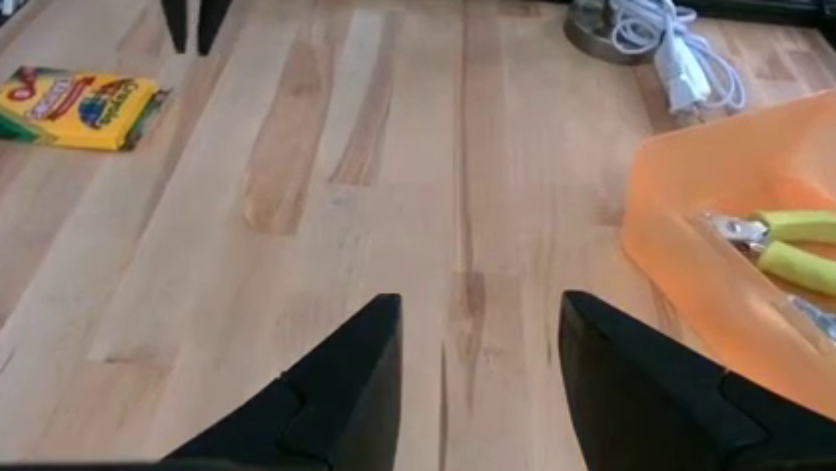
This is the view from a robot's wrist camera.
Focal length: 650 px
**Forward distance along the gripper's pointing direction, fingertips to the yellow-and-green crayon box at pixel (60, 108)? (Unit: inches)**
13.1

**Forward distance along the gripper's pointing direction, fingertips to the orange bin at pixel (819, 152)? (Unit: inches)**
12.9

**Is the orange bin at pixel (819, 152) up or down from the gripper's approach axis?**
down

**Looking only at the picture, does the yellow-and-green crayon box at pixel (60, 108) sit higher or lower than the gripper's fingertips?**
higher

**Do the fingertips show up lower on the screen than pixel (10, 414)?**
no

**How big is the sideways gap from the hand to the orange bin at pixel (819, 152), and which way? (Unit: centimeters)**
right: 25.0

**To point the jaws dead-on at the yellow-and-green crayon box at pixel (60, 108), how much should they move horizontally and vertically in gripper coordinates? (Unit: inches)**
left: 10.2; down: 1.2

